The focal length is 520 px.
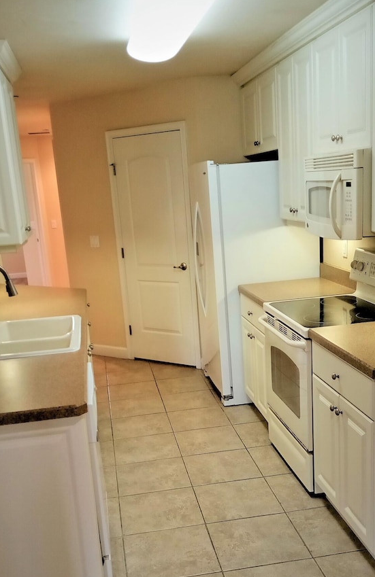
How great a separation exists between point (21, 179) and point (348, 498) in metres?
2.58

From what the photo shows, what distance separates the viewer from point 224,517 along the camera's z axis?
245 cm

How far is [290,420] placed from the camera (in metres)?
2.69

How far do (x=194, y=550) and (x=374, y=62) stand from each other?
2.24 meters

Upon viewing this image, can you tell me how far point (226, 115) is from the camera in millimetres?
3985

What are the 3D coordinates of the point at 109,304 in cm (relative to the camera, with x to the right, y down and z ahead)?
(-73, 15, 490)

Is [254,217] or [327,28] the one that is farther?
[254,217]

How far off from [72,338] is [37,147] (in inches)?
201

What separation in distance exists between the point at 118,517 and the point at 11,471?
90 centimetres

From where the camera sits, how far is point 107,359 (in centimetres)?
492

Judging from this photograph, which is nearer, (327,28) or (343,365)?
(343,365)

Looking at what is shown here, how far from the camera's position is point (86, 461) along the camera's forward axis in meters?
1.81

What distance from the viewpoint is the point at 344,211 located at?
247 cm

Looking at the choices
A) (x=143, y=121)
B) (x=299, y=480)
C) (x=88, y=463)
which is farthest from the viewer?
(x=143, y=121)

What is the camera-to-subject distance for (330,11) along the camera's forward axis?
8.09ft

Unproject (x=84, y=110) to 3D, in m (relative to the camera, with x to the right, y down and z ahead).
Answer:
(-0.90, -1.56, 4.57)

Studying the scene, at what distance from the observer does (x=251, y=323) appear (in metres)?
3.35

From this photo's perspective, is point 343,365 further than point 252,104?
No

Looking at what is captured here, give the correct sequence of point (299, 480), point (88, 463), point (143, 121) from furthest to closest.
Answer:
point (143, 121), point (299, 480), point (88, 463)

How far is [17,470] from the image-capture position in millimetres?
1796

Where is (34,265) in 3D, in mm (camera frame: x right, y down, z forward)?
(-2121, -320, 7215)

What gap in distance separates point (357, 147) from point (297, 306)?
0.89m

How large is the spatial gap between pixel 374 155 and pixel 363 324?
0.76 m
